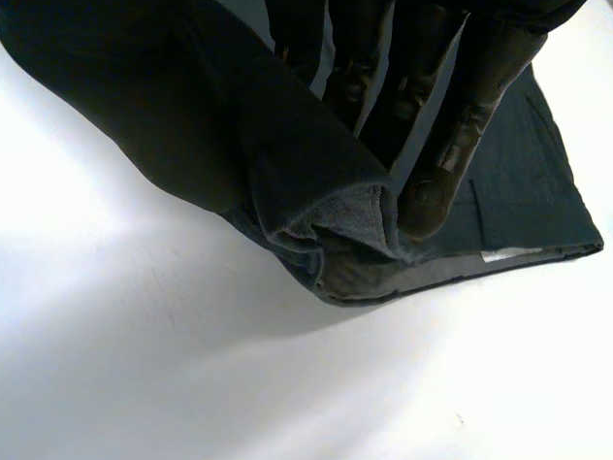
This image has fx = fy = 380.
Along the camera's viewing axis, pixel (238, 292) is 21.1 centimetres out.
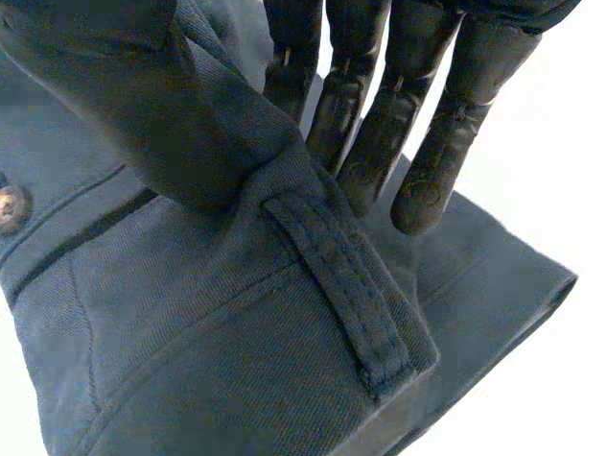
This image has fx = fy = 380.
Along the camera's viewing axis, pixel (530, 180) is 42.2 centimetres out.
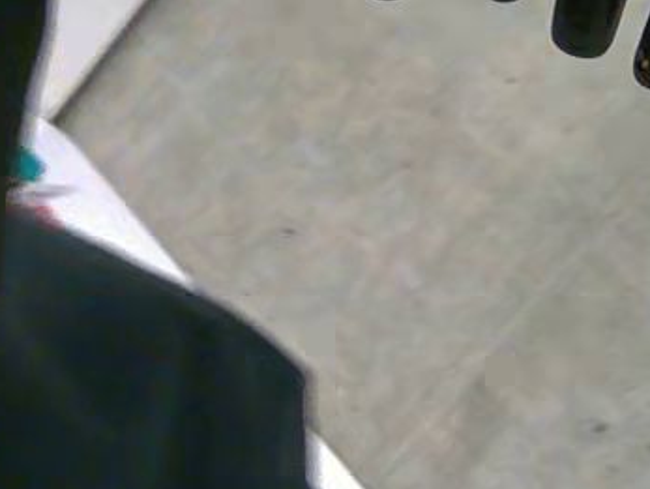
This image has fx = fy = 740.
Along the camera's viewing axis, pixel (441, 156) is 61.3 centimetres out.
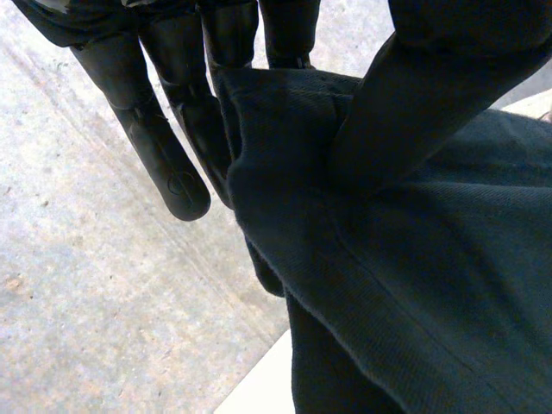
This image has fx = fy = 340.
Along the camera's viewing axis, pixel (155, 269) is 64.2 centimetres out.
